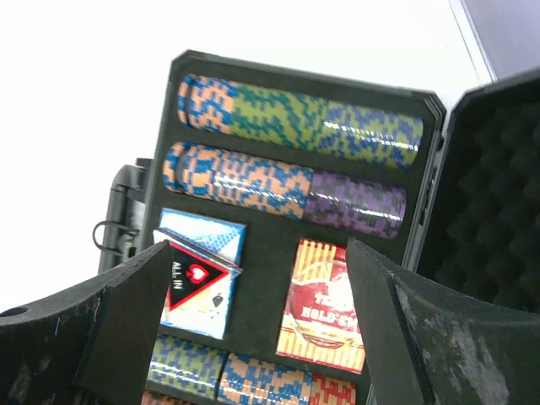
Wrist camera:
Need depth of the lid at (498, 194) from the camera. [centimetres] Looks like 20 centimeters.
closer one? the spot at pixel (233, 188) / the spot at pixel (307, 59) The spot at pixel (233, 188), it seems.
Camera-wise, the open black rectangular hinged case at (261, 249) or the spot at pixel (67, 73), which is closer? The closer one is the open black rectangular hinged case at (261, 249).
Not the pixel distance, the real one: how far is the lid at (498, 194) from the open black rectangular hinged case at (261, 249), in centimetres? 16 centimeters
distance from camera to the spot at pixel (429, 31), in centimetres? Maybe 28 centimeters.
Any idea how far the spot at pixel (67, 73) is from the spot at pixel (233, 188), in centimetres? Straight line: 22 centimeters.
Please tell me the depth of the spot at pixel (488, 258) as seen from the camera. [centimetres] 20 centimeters, roughly.
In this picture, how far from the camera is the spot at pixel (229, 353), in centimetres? The depth is 26 centimeters.
